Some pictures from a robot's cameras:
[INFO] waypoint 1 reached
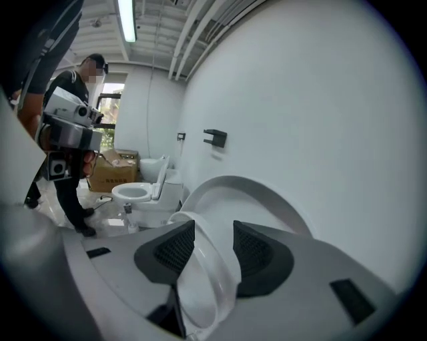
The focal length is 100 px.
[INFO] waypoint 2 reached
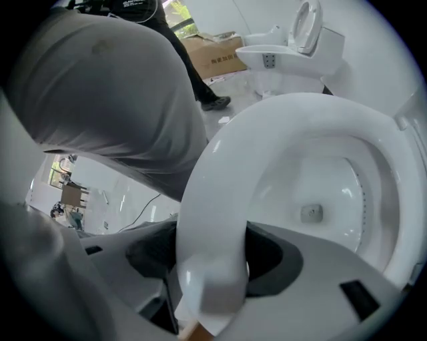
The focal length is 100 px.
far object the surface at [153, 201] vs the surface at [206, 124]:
The surface at [206, 124]
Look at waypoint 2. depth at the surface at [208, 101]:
788 mm
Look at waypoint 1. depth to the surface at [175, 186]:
895 mm
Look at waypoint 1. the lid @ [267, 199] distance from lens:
144 mm
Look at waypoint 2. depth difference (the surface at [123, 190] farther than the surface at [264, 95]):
193 mm
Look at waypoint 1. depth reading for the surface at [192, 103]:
1374 mm
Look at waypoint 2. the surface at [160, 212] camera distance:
599 mm
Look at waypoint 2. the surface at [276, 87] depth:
556 mm
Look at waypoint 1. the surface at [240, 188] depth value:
190 mm
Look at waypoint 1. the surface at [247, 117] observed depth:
476 mm
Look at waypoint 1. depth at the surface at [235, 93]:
565 mm
